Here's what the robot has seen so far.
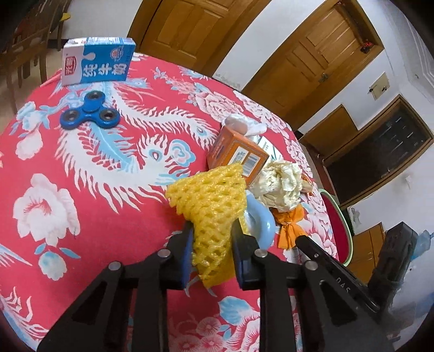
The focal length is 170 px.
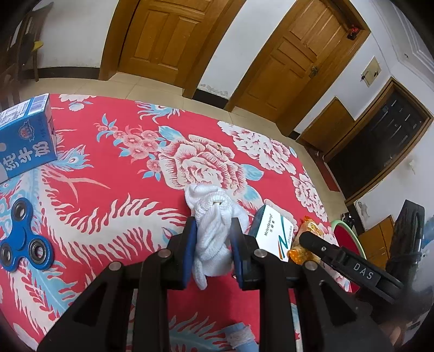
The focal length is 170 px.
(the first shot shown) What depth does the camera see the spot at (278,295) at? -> Roughly 5.0 cm.
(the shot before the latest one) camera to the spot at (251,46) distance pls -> Roughly 116.8 cm.
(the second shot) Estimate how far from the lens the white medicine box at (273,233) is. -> Roughly 16.4 cm.
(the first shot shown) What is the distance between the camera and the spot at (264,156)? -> Roughly 15.7 cm.
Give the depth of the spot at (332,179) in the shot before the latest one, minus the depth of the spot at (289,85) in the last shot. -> 63.8 cm.
